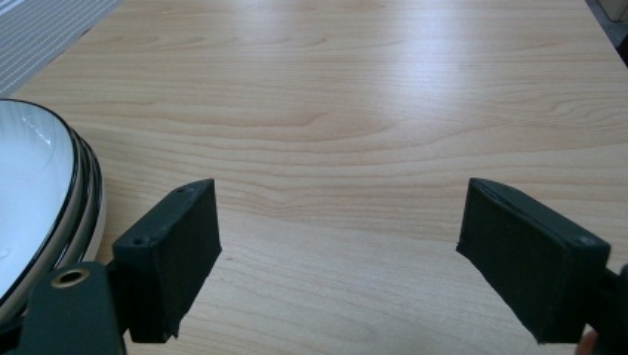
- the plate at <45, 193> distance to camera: 16.6 centimetres.
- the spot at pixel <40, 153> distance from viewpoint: 17.9 centimetres.
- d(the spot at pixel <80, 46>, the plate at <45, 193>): 23.0 centimetres.
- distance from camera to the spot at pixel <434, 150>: 19.1 centimetres.
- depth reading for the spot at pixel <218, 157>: 20.6 centimetres.
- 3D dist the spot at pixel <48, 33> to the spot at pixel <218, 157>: 30.1 centimetres.
